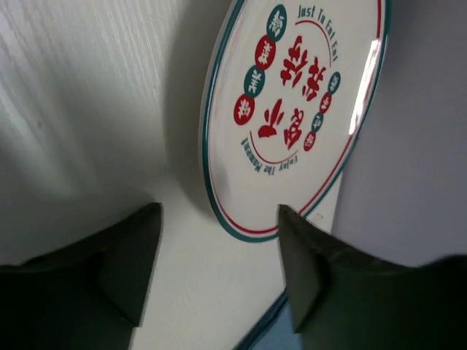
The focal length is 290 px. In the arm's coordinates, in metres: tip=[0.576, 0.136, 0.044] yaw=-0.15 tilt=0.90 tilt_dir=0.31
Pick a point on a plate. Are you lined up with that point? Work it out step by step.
Plate: pixel (299, 109)
Going straight down, the gripper lands at: (188, 193)
Error right in the image ~ 0.101 m
Error up in the image ~ 0.027 m
Image right, in the arm's axes = (cos(yaw), sin(yaw)) = (cos(-0.15), sin(-0.15)) = (0.989, -0.149)
Image up, in the arm's axes = (-sin(yaw), cos(yaw)) = (0.149, 0.989)
Move = error right * image right + error up * image up = 0.101 * (0.989, -0.149) + 0.027 * (0.149, 0.989) = (0.104, 0.012) m
New position = tip + move = (0.576, 0.136) + (0.104, 0.012) = (0.680, 0.148) m
Distance to move = sqrt(0.104**2 + 0.012**2) = 0.105 m
Lined up (within 0.02 m)? 0.105 >= 0.02, so no
